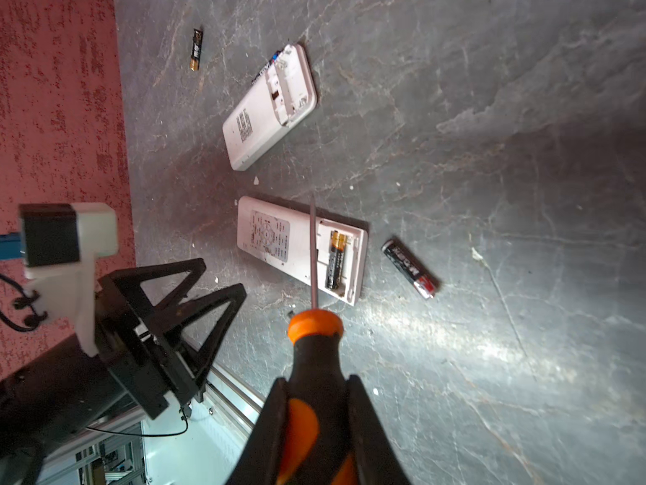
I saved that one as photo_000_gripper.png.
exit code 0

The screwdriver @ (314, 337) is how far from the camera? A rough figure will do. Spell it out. nine centimetres
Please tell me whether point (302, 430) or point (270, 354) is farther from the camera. point (270, 354)
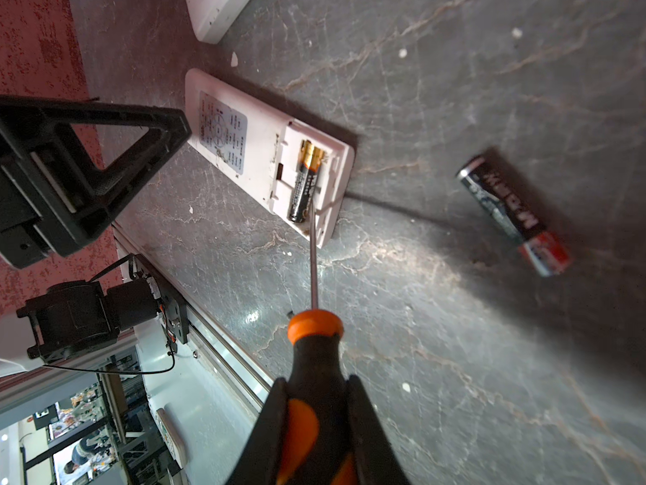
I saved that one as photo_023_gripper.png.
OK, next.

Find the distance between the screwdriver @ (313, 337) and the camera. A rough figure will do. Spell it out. nine centimetres
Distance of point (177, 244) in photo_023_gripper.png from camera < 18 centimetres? no
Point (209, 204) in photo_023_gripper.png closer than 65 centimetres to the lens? yes
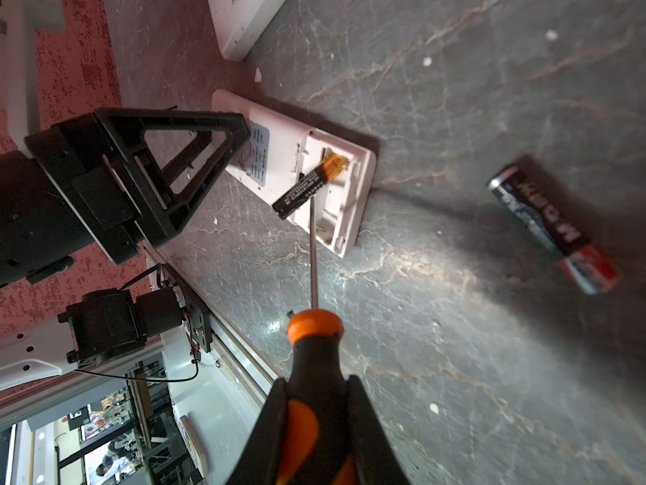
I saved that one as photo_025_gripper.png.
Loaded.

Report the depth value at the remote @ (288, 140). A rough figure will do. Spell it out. sixteen centimetres
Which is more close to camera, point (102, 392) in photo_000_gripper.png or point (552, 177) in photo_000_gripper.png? point (552, 177) in photo_000_gripper.png
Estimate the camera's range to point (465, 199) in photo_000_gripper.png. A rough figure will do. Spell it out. seventeen centimetres
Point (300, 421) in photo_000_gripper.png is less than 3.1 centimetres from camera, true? no
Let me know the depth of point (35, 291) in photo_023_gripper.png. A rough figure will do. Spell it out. fifty-seven centimetres
